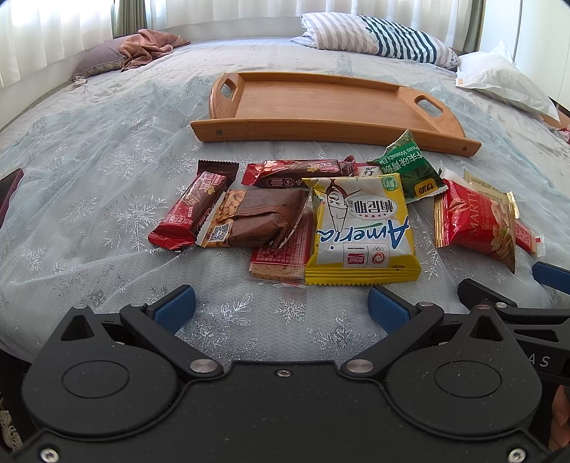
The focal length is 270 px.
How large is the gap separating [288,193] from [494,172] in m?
0.306

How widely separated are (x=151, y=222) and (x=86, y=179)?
0.411 ft

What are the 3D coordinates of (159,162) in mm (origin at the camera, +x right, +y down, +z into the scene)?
(-127, -63, 246)

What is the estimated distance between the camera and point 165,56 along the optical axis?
837 mm

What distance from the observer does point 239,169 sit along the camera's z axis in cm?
24.0

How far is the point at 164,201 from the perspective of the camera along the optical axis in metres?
0.203

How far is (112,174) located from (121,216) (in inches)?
3.07

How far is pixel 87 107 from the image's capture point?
0.389m

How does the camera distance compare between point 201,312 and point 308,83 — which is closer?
point 201,312

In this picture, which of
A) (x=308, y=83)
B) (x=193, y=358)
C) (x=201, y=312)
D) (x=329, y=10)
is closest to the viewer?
(x=193, y=358)

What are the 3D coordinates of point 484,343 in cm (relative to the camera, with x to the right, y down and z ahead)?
(5.8, 3.4, 5.5)

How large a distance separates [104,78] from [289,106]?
2.861 ft

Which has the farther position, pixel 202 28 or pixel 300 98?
pixel 202 28

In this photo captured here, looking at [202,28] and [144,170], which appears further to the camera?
[202,28]

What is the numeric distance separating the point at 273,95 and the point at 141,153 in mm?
230

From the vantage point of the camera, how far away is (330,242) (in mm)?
156

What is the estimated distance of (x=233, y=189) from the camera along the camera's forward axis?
21.9 cm

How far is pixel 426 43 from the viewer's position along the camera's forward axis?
41.85 inches

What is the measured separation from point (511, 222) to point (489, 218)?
0.091 feet

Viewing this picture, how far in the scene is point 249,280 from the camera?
0.152m

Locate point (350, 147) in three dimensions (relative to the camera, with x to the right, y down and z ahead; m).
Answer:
(0.074, -0.086, 0.283)

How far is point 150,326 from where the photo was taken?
7.5 centimetres

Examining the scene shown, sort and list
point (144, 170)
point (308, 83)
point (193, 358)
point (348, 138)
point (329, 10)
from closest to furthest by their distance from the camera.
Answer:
point (193, 358)
point (144, 170)
point (348, 138)
point (308, 83)
point (329, 10)
